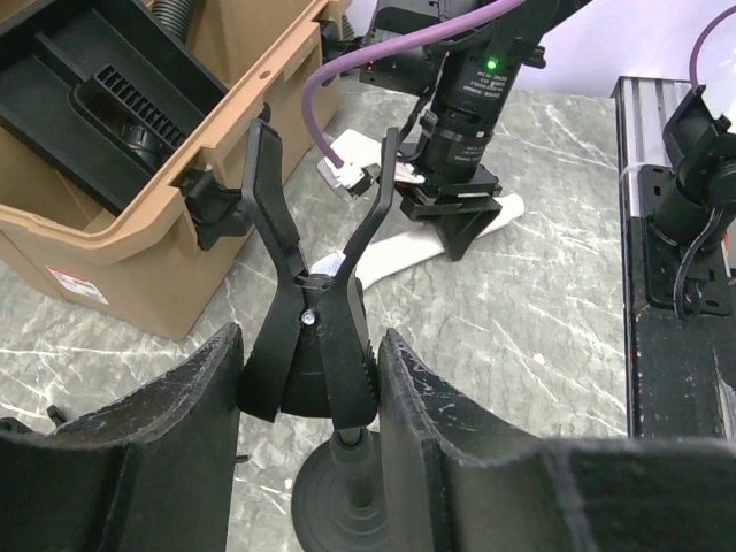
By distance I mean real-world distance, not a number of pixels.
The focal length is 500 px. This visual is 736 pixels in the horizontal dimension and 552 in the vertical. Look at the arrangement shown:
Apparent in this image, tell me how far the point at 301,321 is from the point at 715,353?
1.505ft

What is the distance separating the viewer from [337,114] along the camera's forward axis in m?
0.693

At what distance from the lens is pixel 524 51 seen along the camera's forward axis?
1.178 feet

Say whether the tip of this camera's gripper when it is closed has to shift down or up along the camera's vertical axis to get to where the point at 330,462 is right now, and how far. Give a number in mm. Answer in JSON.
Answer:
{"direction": "down", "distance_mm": 131}

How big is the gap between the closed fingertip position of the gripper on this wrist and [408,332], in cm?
33.4

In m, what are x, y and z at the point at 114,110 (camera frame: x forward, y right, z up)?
(0.493, -0.261, 0.170)

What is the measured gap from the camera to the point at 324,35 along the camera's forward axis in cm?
52.7

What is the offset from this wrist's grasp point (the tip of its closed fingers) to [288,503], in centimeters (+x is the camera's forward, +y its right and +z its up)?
(23.7, -4.7, -16.0)

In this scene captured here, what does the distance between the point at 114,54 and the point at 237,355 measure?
21.10 inches

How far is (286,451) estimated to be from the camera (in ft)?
1.347

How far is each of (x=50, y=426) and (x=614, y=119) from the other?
0.736 metres

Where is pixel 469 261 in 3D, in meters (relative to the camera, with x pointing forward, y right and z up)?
(0.526, 0.105, 0.015)

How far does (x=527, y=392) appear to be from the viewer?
0.438 metres

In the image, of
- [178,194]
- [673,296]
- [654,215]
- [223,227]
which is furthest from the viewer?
[654,215]

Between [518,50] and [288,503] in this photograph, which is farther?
[288,503]

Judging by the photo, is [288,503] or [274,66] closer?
[288,503]

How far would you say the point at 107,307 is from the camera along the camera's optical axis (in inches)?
18.32

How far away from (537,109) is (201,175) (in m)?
0.485

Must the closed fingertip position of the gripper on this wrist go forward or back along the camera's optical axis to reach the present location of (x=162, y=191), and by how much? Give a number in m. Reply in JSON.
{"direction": "forward", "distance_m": 0.207}

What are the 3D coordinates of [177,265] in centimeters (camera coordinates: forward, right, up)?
(41.3, -16.2, 0.9)

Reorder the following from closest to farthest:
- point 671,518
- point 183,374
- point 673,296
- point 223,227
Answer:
point 671,518 < point 183,374 < point 223,227 < point 673,296

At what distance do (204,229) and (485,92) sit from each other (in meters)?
0.244

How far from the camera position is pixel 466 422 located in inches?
3.21

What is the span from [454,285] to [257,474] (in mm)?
259

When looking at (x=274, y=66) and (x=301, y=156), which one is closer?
(x=274, y=66)

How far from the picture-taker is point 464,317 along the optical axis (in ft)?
1.594

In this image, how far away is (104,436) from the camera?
0.220 feet
